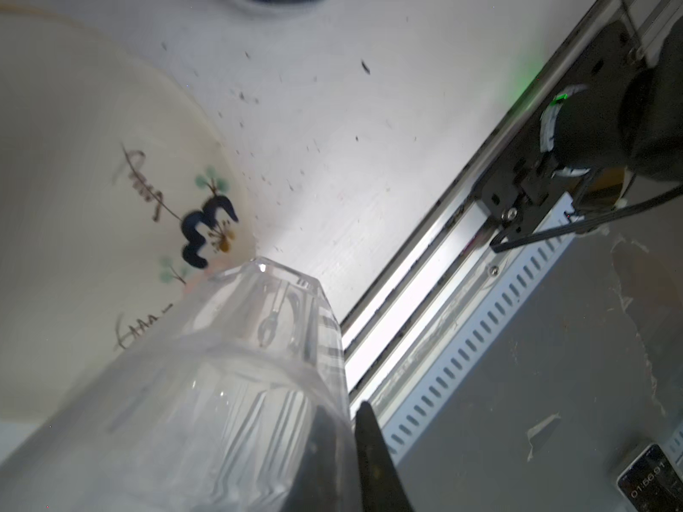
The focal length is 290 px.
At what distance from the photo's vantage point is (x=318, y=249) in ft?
0.75

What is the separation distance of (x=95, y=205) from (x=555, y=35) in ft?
1.22

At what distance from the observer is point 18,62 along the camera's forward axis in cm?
13.7

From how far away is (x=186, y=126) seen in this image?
156mm

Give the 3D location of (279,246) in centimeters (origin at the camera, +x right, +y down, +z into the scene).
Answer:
(-4.7, -0.7, 22.1)

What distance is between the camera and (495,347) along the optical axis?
28.9cm

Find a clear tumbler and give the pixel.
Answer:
(208, 399)

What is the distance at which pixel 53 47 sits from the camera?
0.448ft

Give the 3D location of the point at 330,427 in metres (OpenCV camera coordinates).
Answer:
(-0.003, 0.046, 0.083)

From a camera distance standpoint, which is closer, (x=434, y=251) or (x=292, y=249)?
(x=292, y=249)

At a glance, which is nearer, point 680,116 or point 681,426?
point 680,116

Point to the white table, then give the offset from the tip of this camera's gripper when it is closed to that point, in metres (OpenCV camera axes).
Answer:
(334,132), offset (-0.005, -0.136, 0.121)

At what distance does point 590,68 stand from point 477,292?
0.21m

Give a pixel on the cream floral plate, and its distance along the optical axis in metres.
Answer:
[67, 177], 0.158 metres

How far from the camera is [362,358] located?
25.6 cm

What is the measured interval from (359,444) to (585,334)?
1.167ft

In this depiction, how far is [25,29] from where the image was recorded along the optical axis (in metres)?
0.13

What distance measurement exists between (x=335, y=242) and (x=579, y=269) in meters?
0.26

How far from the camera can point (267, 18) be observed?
19.2 centimetres

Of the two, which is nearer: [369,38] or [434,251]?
[369,38]
